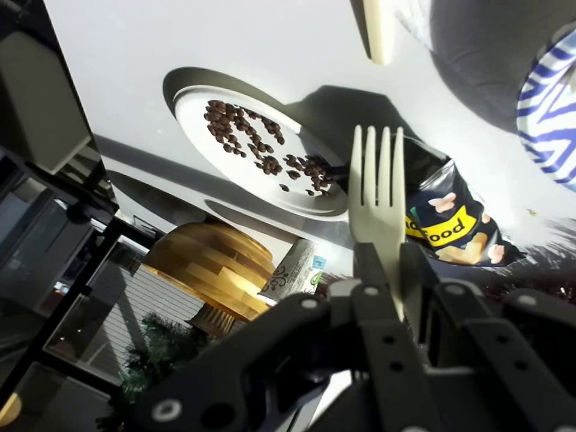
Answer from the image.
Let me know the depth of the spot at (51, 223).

about 4278 mm

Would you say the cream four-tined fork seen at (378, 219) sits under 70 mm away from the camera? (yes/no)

no

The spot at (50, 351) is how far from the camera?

about 1537 mm

